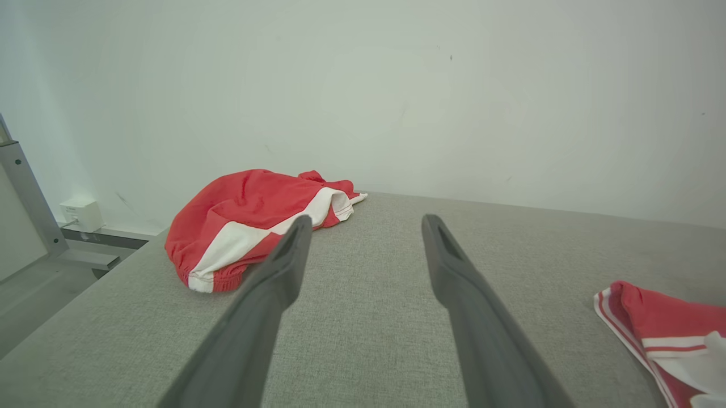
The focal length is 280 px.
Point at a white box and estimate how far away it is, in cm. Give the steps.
Position in the image: (82, 212)
Endpoints: (76, 197), (89, 232)
Span in the image = sqrt((89 - 76)**2 + (232 - 197)**2) = 37 px
True span ~ 11.1 cm
Distance = focal length * true span / span in the image = 280 * 11.1 / 37 = 84.0 cm
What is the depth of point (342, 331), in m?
0.233
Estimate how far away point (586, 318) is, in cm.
25.1
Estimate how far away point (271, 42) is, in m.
0.576
